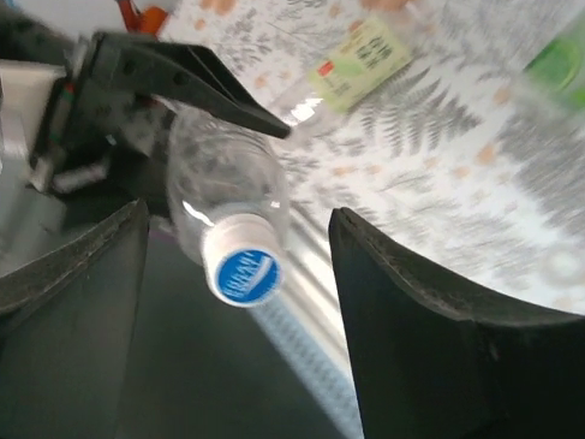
Q1. If the yellow-green-labelled bottle @ (x=356, y=59) were shoved sideways into the fitted cap @ (x=243, y=273), which side of the yellow-green-labelled bottle @ (x=356, y=59) would take the hit, left or right, as the camera sees it?
[a] right
[b] left
A1. b

Q2. Pick the item nearer the photo's right edge: the fitted cap @ (x=243, y=273) or the bright-green-labelled bottle @ (x=575, y=53)?
[a] the fitted cap
[b] the bright-green-labelled bottle
A2. b

Q3. If the yellow-green-labelled bottle @ (x=356, y=59) were put where the fitted cap @ (x=243, y=273) is and the fitted cap @ (x=243, y=273) where the yellow-green-labelled bottle @ (x=356, y=59) is, would the fitted cap @ (x=243, y=273) be moving toward the camera?
[a] no
[b] yes
A3. a

Q4. Which way could the bright-green-labelled bottle @ (x=575, y=53) slide in the image and risk hitting the yellow-green-labelled bottle @ (x=356, y=59), left or right?
[a] left
[b] right
A4. a

Q5. Compared with the yellow-green-labelled bottle @ (x=356, y=59), does the fitted cap @ (x=243, y=273) need the focus ring turned more toward infinity?
[a] no
[b] yes
A5. a

Q6. Scanning the photo from top to bottom, do you reach the yellow-green-labelled bottle @ (x=356, y=59) after the fitted cap @ (x=243, y=273)?
[a] no
[b] yes
A6. a

